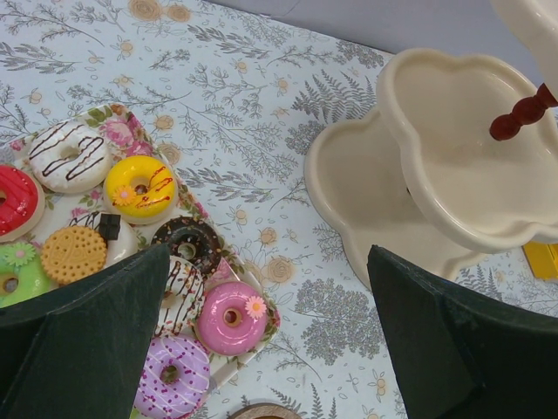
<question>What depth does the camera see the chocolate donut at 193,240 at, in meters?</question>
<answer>0.324 meters, roughly.</answer>
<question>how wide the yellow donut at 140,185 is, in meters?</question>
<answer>Approximately 0.065 meters.</answer>
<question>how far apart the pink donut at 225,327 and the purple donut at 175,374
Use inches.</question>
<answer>Somewhere around 2.3 inches.</answer>
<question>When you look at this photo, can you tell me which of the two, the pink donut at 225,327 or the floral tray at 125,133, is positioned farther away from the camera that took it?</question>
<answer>The floral tray is further.</answer>
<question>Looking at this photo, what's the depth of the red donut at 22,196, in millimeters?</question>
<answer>That's 287 millimeters.</answer>
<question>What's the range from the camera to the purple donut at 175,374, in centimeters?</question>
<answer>About 29.7 centimeters.</answer>
